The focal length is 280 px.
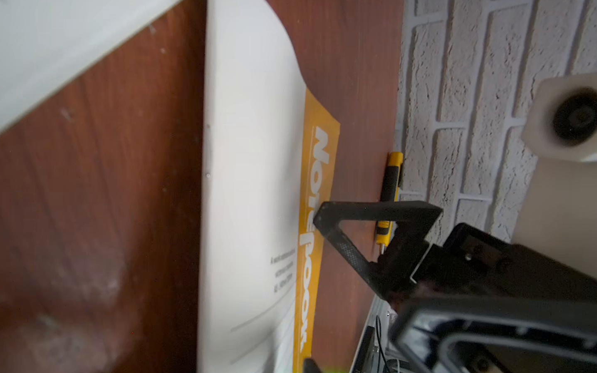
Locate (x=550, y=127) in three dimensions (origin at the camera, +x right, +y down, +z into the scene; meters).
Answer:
(0.104, -0.022, 0.139)

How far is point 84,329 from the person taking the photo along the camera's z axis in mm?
53

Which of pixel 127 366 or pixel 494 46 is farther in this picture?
pixel 494 46

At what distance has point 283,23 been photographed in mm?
117

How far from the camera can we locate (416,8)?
473 millimetres

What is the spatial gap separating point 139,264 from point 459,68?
52.7cm

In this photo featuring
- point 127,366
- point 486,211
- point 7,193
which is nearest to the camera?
point 7,193

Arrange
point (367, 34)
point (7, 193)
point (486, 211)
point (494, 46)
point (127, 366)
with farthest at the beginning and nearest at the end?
point (486, 211) → point (494, 46) → point (367, 34) → point (127, 366) → point (7, 193)

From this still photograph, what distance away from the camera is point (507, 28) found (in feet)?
1.46

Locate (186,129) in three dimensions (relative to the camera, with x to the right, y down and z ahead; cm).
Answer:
(-3.1, -1.4, 7.4)

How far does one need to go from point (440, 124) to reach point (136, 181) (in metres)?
0.52

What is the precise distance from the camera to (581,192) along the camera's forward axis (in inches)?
5.22

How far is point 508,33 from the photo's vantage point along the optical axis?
1.469 ft

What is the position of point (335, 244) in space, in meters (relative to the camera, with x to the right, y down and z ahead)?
(0.021, 0.034, 0.173)

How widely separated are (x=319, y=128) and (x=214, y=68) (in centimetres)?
10.4

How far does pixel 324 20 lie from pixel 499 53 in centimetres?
40.2

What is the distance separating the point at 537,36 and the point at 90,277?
1.836ft

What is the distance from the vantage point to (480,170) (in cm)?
50.3

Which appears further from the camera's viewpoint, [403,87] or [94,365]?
[403,87]

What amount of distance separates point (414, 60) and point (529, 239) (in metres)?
0.41

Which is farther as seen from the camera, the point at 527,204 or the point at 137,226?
the point at 527,204

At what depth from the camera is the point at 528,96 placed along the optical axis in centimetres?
45.9

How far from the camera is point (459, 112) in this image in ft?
1.61
